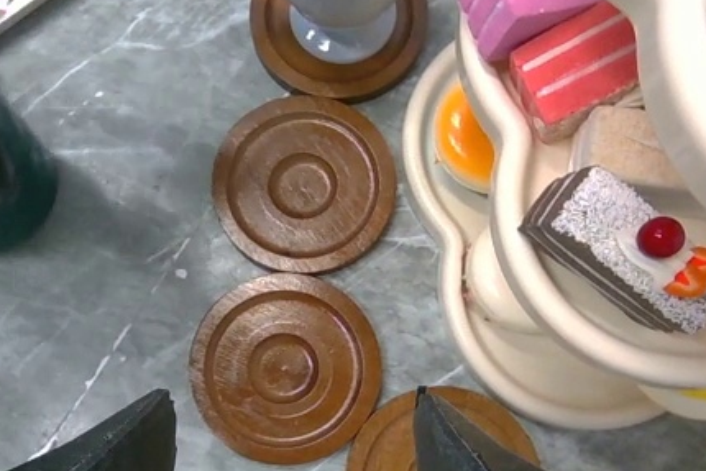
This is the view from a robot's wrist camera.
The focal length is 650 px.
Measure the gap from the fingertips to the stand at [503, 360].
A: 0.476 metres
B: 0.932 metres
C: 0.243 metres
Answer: C: 0.243 metres
